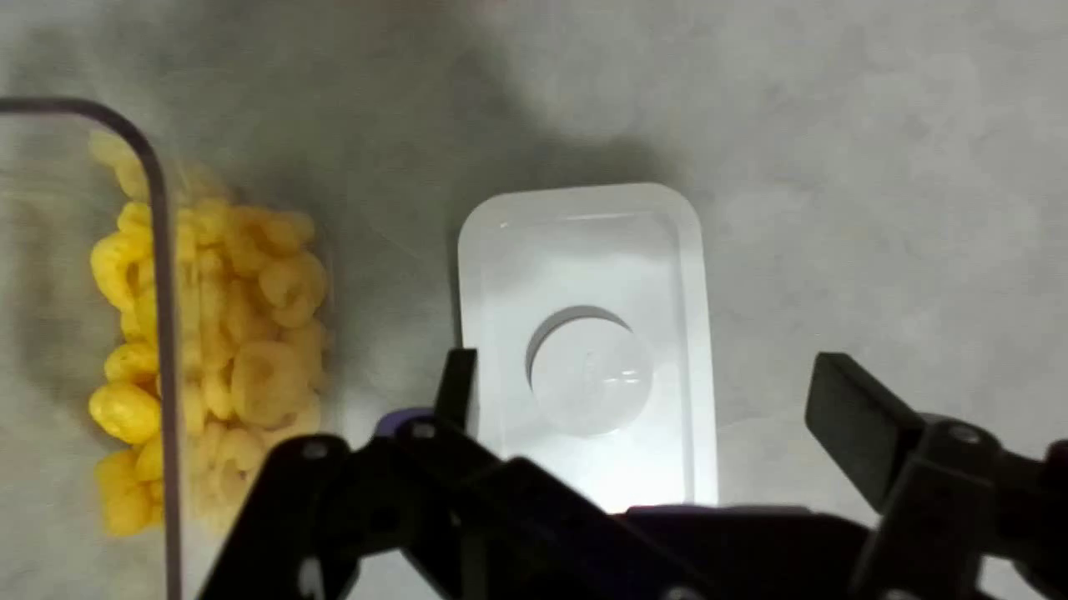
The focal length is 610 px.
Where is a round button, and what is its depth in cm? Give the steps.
Position in the image: (591, 367)
Endpoints: (537, 402), (644, 349)
Apparent span = sqrt((644 - 537)^2 + (402 - 349)^2) = 119 px
Physical span ≈ 5.8 cm
Depth = focal length * physical span / apparent span = 610 * 5.8 / 119 = 29.7 cm
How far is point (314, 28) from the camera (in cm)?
29.1
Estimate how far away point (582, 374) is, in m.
0.298
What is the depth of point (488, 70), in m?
0.292
